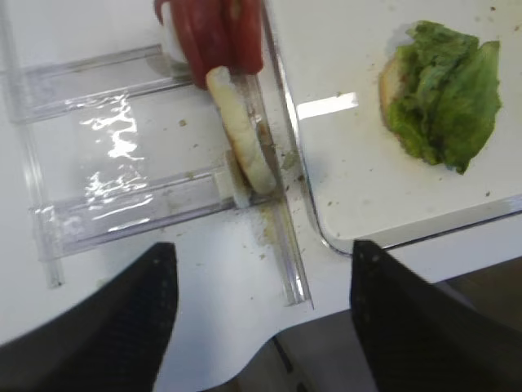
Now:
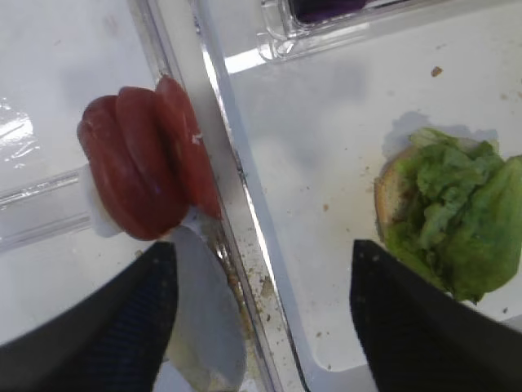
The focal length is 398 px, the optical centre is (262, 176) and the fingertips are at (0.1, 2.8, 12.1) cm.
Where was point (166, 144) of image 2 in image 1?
[222, 8]
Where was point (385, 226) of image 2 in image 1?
[387, 106]
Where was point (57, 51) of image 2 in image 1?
out of view
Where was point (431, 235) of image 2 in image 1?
[425, 91]
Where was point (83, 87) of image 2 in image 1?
out of view
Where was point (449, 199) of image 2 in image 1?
[438, 62]
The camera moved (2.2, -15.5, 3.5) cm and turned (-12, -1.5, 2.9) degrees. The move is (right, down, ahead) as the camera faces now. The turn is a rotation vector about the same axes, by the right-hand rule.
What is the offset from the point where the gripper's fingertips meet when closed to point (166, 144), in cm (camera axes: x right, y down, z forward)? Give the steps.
In image 1: (222, 8)
Lens distortion: small
With the camera's turn undone = (222, 8) rotated by (12, 1.5, -2.9) degrees = (217, -98)
Disparity in y = -98 − 144 = -242 px
Pixels from centre = -98 − 176 = -274 px
Depth = (focal length × move down − pixels from centre × move ahead) ÷ disparity = (398 × (-15.5) − (-274) × 3.5) ÷ (-242) = (-6169 − (-959)) ÷ (-242) = -5210 ÷ (-242) = 21.5 cm
Right of the camera = (x − centre x) × depth ÷ focal length = (166 − 262) × 21.5 ÷ 398 = -5.2 cm
Down from the camera = (y − centre y) × depth ÷ focal length = (144 − 176) × 21.5 ÷ 398 = -1.7 cm
Offset = (right, down, depth) − fingertips = (-5.2, -1.7, 21.5) − (0.1, 2.8, 12.1) = (-5.3, -4.5, 9.4) cm
Between the fingers? no
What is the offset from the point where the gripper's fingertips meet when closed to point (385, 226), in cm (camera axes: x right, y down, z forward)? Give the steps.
In image 1: (387, 106)
Lens distortion: small
With the camera's turn undone = (387, 106) rotated by (12, 1.5, -2.9) degrees = (401, 7)
Disparity in y = 7 − 226 = -219 px
Pixels from centre = 7 − 176 = -169 px
Depth = (focal length × move down − pixels from centre × move ahead) ÷ disparity = (398 × (-15.5) − (-169) × 3.5) ÷ (-219) = (-6169 − (-591.5)) ÷ (-219) = -5577.5 ÷ (-219) = 25.5 cm
Right of the camera = (x − centre x) × depth ÷ focal length = (385 − 262) × 25.5 ÷ 398 = 7.9 cm
Down from the camera = (y − centre y) × depth ÷ focal length = (226 − 176) × 25.5 ÷ 398 = 3.2 cm
Offset = (right, down, depth) − fingertips = (7.9, 3.2, 25.5) − (0.1, 2.8, 12.1) = (7.8, 0.4, 13.4) cm
Between the fingers? no
